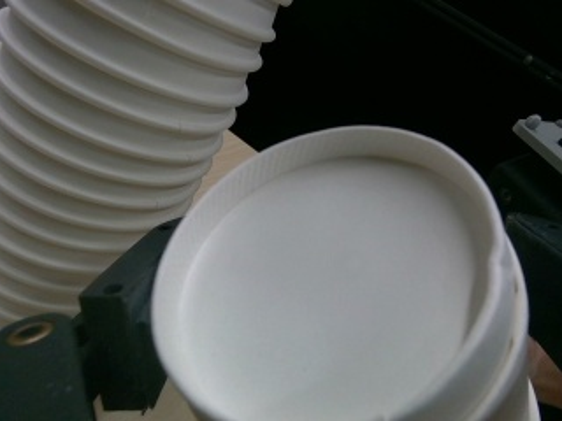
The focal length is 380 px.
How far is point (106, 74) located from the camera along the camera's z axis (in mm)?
128

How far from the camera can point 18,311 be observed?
17.5 cm

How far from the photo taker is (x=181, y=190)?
17.0cm

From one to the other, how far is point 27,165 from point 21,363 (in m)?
0.105

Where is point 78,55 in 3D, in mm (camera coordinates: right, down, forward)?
(-62, -48, 121)

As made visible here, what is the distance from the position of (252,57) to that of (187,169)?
0.053m

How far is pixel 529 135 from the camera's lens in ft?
0.494

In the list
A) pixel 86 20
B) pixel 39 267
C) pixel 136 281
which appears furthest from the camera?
pixel 39 267

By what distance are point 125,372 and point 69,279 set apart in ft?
0.377

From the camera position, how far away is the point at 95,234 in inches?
6.14

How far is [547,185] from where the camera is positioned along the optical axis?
15.0cm

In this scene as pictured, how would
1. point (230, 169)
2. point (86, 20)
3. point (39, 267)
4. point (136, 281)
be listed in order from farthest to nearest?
point (230, 169) > point (39, 267) > point (86, 20) > point (136, 281)

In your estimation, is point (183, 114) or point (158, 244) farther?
point (183, 114)

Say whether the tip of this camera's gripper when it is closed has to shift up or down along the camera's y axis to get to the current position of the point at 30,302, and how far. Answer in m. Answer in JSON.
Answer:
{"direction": "down", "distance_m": 0.033}

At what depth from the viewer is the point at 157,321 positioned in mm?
68

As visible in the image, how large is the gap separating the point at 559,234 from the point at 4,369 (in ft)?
0.334

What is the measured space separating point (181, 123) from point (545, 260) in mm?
120

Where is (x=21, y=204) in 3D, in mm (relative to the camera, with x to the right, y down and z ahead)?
(-94, -2, 147)

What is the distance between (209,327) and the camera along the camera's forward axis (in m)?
0.070

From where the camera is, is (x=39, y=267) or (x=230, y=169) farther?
(x=230, y=169)

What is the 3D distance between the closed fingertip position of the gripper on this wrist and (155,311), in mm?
61

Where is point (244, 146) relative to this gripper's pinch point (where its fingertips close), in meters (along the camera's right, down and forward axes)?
(-0.076, -0.108, 0.502)

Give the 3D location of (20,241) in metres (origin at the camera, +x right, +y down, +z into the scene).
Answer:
(-0.101, 0.012, 0.157)

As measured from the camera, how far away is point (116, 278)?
0.072m

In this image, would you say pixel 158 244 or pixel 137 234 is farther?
pixel 137 234

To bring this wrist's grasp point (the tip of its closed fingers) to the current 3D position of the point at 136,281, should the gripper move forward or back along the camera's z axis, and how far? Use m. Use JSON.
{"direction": "back", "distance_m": 0.040}

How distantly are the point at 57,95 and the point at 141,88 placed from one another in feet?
0.090
